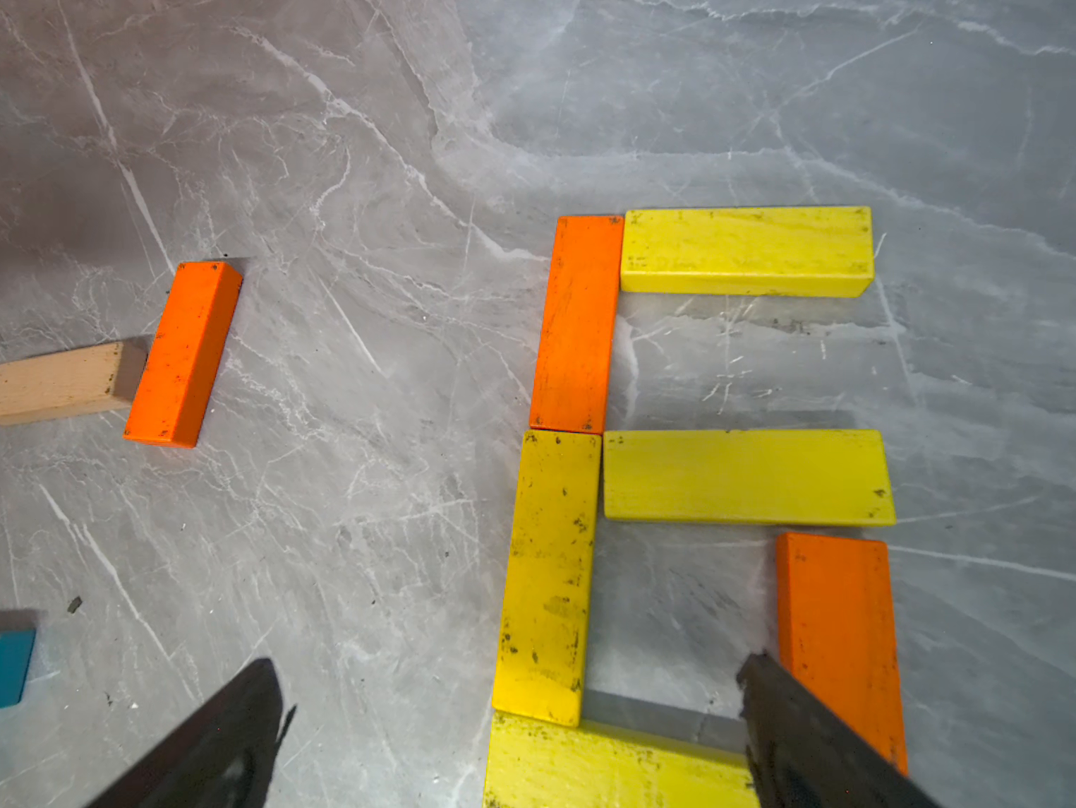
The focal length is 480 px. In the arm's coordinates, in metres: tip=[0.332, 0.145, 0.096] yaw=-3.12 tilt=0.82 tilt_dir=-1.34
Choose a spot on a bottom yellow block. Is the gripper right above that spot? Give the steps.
Bottom yellow block: pixel (590, 784)
Going straight down, the gripper lands at: (561, 647)
Offset right in the image ~ 0.008 m
Offset up in the image ~ -0.036 m
Image right, in the arm's axes = (cos(yaw), sin(yaw)) = (cos(-3.12), sin(-3.12)) = (-1.000, -0.022)
Image up, in the arm's axes = (-sin(yaw), cos(yaw)) = (0.022, -1.000)
Move = offset right * image right + offset up * image up = 0.008 * (-1.000, -0.022) + (-0.036) * (0.022, -1.000) = (-0.009, 0.036) m
Goal = tip + move = (0.332, 0.145) + (-0.009, 0.036) = (0.323, 0.181) m
Length of the move = sqrt((-0.009)**2 + 0.036**2) = 0.037 m
Lined up (within 0.02 m)? 0.037 >= 0.02, so no
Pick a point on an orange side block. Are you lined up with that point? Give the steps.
Orange side block: pixel (835, 598)
Going straight down, the gripper lands at: (561, 647)
Offset right in the image ~ 0.085 m
Offset up in the image ~ 0.015 m
Image right, in the arm's axes = (cos(yaw), sin(yaw)) = (cos(-3.12), sin(-3.12)) = (-1.000, -0.022)
Image up, in the arm's axes = (-sin(yaw), cos(yaw)) = (0.022, -1.000)
Move = offset right * image right + offset up * image up = 0.085 * (-1.000, -0.022) + 0.015 * (0.022, -1.000) = (-0.085, -0.017) m
Goal = tip + move = (0.332, 0.145) + (-0.085, -0.017) = (0.247, 0.128) m
Length of the move = sqrt((-0.085)**2 + (-0.017)**2) = 0.087 m
Lined up (within 0.02 m)? 0.087 >= 0.02, so no
